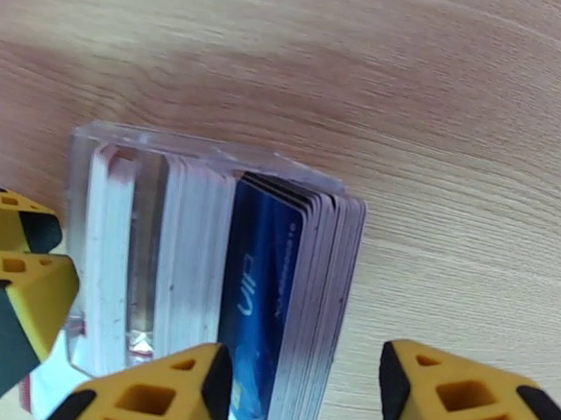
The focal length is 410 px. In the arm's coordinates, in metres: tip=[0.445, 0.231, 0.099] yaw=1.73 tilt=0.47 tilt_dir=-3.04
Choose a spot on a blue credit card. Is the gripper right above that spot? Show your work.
Blue credit card: pixel (267, 219)
Going straight down, the gripper lands at: (308, 341)
Gap right in the picture ≈ -0.010 m
Gap up in the picture ≈ 0.033 m
Picture right, in the arm's axes = (cos(yaw), sin(yaw)) = (cos(1.73), sin(1.73)) = (-0.159, 0.987)
Picture up, in the arm's axes = (-sin(yaw), cos(yaw)) = (-0.987, -0.159)
Move = gap right × picture right + gap up × picture up = -0.010 × (-0.159, 0.987) + 0.033 × (-0.987, -0.159) = (-0.031, -0.015) m
Target = tip + move = (0.445, 0.231) + (-0.031, -0.015) = (0.414, 0.216) m
Length of the move = √((-0.031)² + (-0.015)²) = 0.034 m
Lined up (within 0.02 m)? 0.034 ≥ 0.02, so no
